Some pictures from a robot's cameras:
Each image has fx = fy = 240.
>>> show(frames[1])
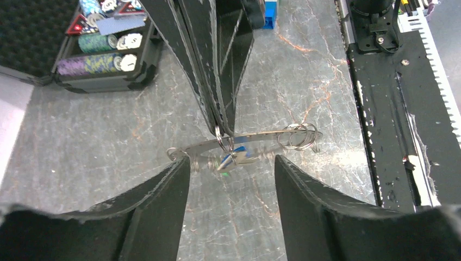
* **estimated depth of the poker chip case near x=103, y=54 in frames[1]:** 17.7 inches.
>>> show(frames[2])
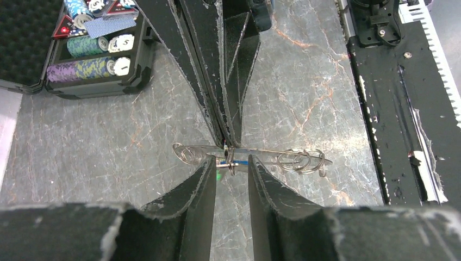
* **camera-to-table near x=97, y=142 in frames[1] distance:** 18.4 inches.
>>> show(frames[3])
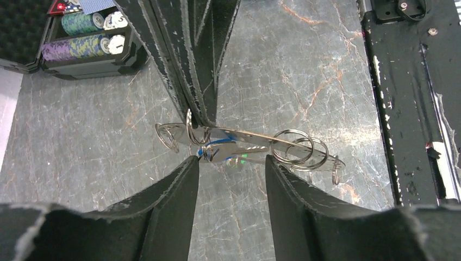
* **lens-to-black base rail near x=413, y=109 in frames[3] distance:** 12.3 inches.
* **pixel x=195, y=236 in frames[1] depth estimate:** 14.4 inches.
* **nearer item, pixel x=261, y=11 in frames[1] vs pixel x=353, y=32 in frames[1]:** Pixel x=261, y=11 in frames[1].
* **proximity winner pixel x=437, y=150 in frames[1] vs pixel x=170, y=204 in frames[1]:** Pixel x=170, y=204 in frames[1].
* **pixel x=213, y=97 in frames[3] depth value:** 4.7 inches.
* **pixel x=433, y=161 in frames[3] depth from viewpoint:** 11.5 inches.
